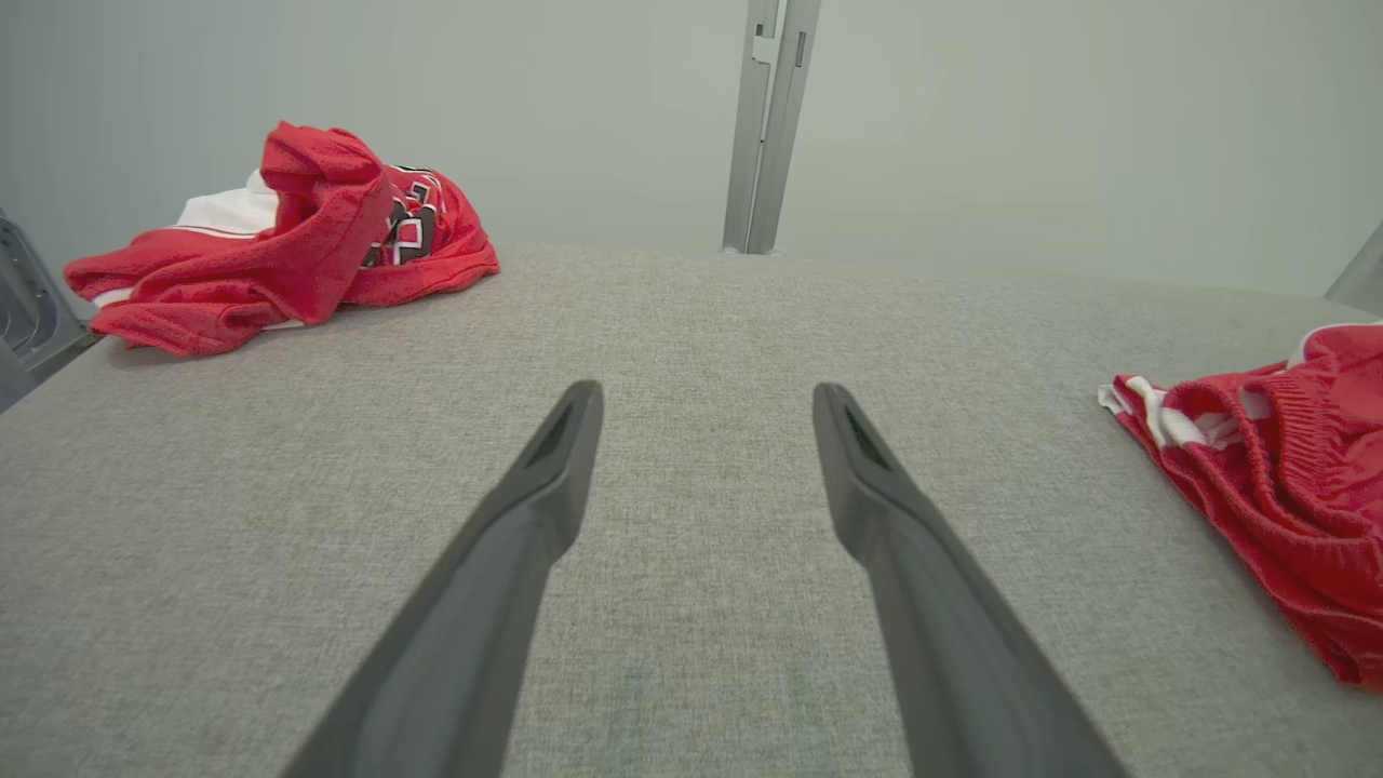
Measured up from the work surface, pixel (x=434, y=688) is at 0.105 m.
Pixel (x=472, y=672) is 0.103 m above the work surface.
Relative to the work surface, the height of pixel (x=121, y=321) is 0.017 m.
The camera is 0.169 m above the work surface.
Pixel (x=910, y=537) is 0.109 m above the work surface.
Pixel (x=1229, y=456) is 0.021 m above the work surface.
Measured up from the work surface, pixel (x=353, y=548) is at 0.000 m.
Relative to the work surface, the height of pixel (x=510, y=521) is 0.105 m.
